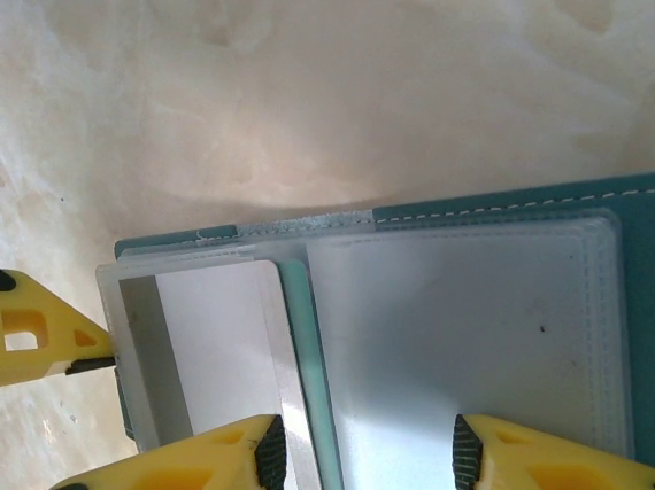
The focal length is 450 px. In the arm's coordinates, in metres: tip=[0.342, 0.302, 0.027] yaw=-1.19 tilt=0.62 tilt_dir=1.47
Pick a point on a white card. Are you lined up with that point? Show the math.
White card: at (217, 342)
Where the gripper would land if lowered straight down: (389, 420)
Gap right in the picture ≈ -0.043 m
Gap up in the picture ≈ 0.013 m
Picture right, in the arm's axes = (cos(yaw), sin(yaw)) = (cos(-1.19), sin(-1.19)) = (0.372, -0.928)
Picture up, in the arm's axes = (-sin(yaw), cos(yaw)) = (0.928, 0.372)
Move = gap right · picture right + gap up · picture up = -0.043 · (0.372, -0.928) + 0.013 · (0.928, 0.372) = (-0.004, 0.045) m
New position = tip + move = (0.342, 0.302) + (-0.004, 0.045) = (0.338, 0.347) m
Length of the move = √((-0.004)² + 0.045²) = 0.045 m
Lined up (within 0.02 m)? 0.045 ≥ 0.02, so no
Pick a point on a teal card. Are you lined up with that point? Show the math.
Teal card: at (301, 329)
Where the gripper would land if lowered straight down: (389, 420)
Gap right in the picture ≈ -0.022 m
Gap up in the picture ≈ 0.018 m
Picture right, in the arm's axes = (cos(yaw), sin(yaw)) = (cos(-1.19), sin(-1.19)) = (0.372, -0.928)
Picture up, in the arm's axes = (-sin(yaw), cos(yaw)) = (0.928, 0.372)
Move = gap right · picture right + gap up · picture up = -0.022 · (0.372, -0.928) + 0.018 · (0.928, 0.372) = (0.009, 0.027) m
New position = tip + move = (0.342, 0.302) + (0.009, 0.027) = (0.351, 0.329) m
Length of the move = √(0.009² + 0.027²) = 0.028 m
Lined up (within 0.02 m)? 0.028 ≥ 0.02, so no
